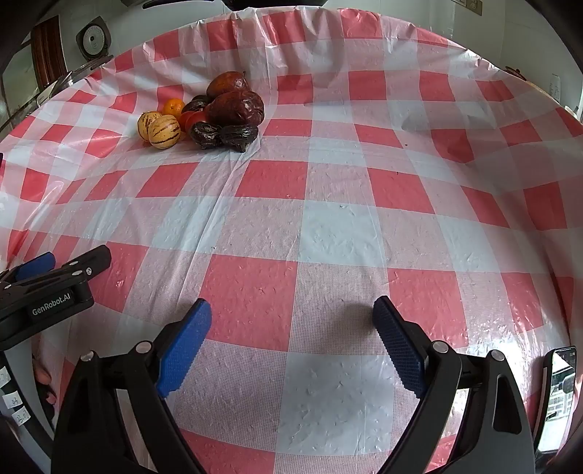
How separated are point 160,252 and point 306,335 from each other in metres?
0.117

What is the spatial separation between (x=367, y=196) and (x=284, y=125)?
0.157 m

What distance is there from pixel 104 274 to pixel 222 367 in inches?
4.93

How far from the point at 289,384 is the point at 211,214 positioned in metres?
0.130

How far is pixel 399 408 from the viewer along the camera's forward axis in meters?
0.082

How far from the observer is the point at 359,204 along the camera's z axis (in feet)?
0.552

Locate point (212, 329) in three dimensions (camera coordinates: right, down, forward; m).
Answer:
(-0.045, 0.049, 0.113)

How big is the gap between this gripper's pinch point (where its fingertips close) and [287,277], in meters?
0.016

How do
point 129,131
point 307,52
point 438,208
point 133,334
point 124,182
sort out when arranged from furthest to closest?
point 129,131
point 307,52
point 124,182
point 438,208
point 133,334

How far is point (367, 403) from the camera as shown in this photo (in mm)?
87

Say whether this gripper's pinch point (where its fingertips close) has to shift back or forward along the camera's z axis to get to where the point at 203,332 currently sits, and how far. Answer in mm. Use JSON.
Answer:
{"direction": "back", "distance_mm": 28}

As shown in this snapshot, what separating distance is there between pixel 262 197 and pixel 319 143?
0.341 feet

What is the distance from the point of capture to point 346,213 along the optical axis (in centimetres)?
16.2

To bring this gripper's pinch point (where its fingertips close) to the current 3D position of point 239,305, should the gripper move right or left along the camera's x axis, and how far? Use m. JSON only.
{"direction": "left", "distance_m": 0.032}

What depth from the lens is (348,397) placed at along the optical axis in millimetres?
90

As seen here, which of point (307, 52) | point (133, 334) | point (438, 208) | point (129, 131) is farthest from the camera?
point (129, 131)

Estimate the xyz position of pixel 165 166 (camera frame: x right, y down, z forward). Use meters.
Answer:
(-0.144, -0.085, 0.214)

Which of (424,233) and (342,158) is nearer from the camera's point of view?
(424,233)

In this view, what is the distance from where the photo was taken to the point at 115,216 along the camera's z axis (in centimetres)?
16.9

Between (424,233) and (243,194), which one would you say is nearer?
(424,233)

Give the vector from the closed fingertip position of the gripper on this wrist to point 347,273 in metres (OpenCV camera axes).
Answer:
(0.032, -0.017, 0.003)

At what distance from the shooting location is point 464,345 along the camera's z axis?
0.097 m

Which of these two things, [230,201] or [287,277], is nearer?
[287,277]

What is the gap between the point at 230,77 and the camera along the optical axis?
248 millimetres

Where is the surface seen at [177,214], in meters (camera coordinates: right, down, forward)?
(-0.095, -0.022, 0.166)

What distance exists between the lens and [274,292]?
126mm

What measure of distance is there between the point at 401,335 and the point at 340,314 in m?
0.043
